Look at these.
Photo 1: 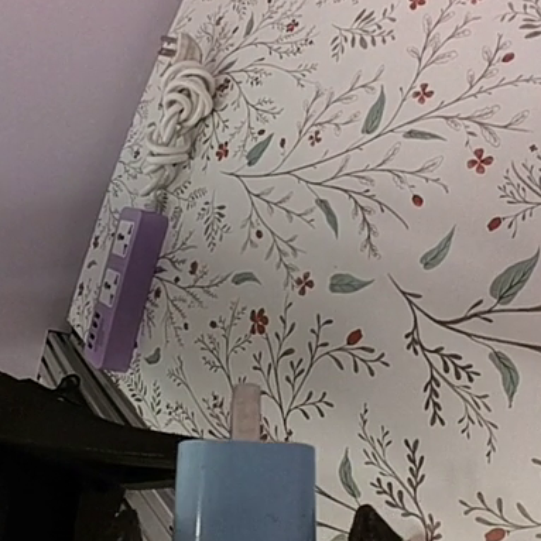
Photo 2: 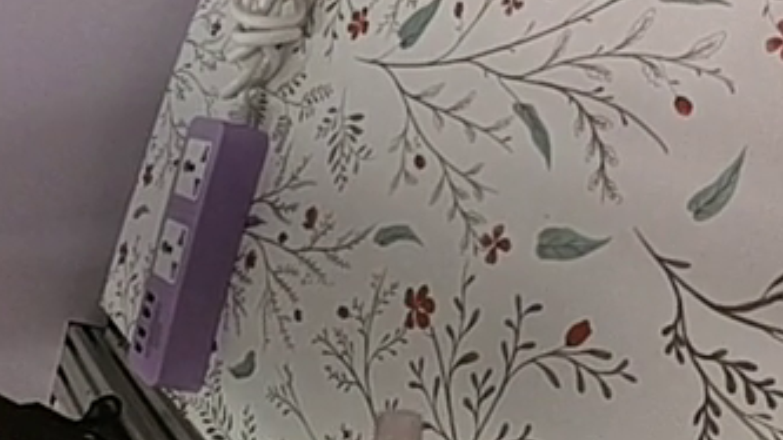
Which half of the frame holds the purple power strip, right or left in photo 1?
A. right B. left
B.
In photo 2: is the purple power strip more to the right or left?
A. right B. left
B.
